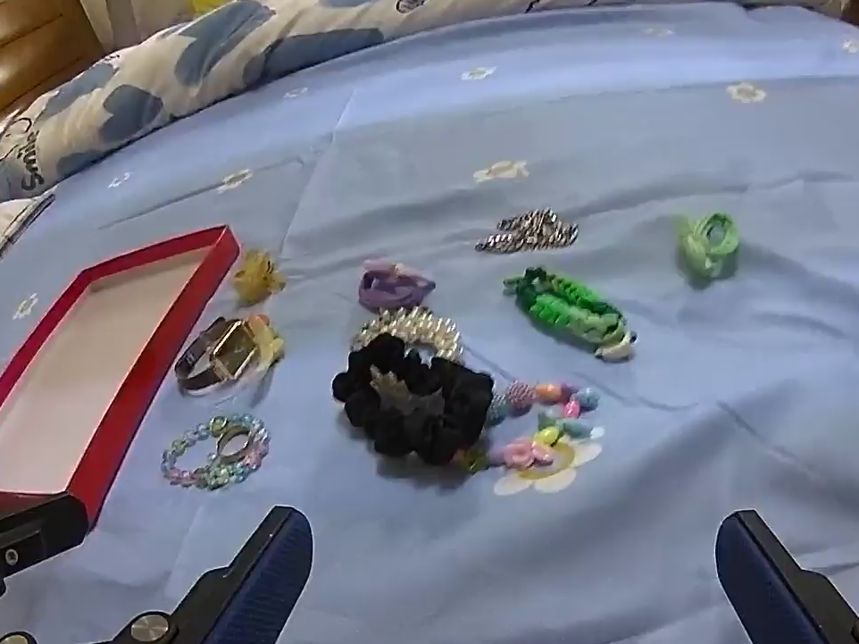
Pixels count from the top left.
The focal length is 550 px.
1. How wide is the black scrunchie, so I know how far to open the claw (inches)? Use a full sentence.
The breadth of the black scrunchie is about 1.9 inches.
2. Which one is closer up, the red-rimmed tray or the black scrunchie? Use a full sentence.
For the red-rimmed tray versus the black scrunchie, closer to the camera is the black scrunchie.
